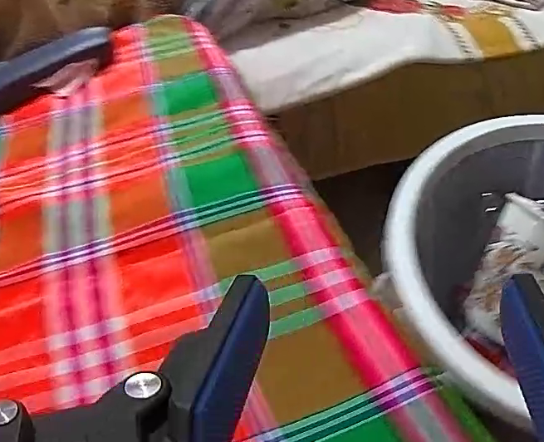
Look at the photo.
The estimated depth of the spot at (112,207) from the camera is 31.0 cm.
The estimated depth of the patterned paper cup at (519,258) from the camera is 25.4 cm.
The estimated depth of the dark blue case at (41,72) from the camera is 40.7 cm.
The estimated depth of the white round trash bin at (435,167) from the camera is 29.9 cm.
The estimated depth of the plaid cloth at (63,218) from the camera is 30.6 cm.
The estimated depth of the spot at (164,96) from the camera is 39.4 cm.
